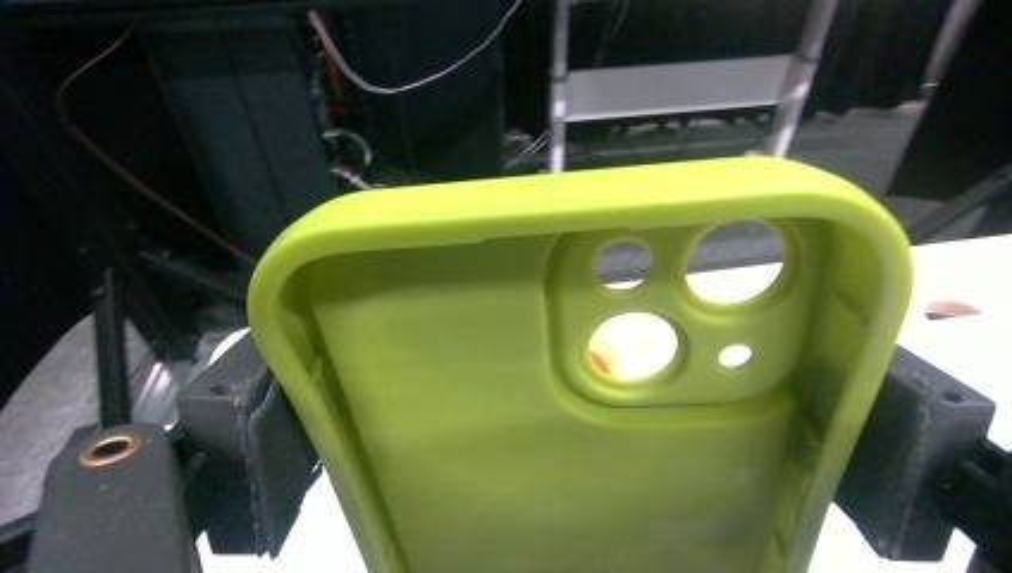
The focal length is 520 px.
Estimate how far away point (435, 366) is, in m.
0.077
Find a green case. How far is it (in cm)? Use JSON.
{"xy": [519, 464], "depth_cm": 8.5}
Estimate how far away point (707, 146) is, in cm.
196.1
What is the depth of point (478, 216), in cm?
5.7
